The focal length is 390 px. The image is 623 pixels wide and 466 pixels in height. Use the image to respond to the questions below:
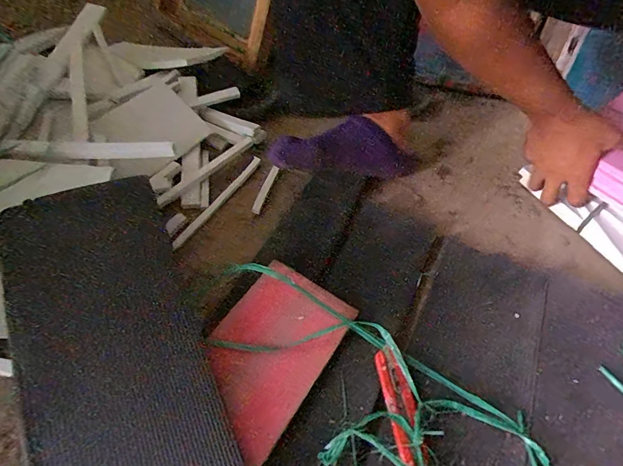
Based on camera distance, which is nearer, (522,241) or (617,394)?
(617,394)

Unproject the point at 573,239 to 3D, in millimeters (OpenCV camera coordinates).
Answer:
(394, 9, 583)

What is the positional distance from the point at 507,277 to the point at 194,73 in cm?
61.2

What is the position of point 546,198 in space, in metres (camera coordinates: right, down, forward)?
(0.349, -0.052, 0.578)

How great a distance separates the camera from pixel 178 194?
569 millimetres

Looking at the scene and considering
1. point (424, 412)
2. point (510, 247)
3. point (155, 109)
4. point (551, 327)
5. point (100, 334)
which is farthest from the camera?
point (155, 109)

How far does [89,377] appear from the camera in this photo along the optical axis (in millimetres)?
466

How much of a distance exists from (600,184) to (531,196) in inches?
3.47

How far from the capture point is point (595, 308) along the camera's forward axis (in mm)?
522

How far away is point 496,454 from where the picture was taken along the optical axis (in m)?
0.392

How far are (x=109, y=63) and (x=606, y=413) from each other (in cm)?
80.9

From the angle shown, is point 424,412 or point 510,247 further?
point 510,247

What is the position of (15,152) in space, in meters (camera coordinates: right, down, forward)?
(-0.359, -0.097, 0.471)

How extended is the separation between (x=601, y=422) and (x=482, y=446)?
0.491 ft

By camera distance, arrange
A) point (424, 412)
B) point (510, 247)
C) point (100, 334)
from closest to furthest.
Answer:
1. point (424, 412)
2. point (100, 334)
3. point (510, 247)

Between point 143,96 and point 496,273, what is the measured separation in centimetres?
62.7

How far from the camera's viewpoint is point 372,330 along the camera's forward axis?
17.85 inches

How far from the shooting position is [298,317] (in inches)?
18.08

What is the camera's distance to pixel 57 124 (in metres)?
0.516

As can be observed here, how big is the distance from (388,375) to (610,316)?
327 millimetres

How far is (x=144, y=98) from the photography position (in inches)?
25.48

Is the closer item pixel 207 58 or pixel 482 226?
pixel 482 226

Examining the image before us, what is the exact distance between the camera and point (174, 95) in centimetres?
69.7
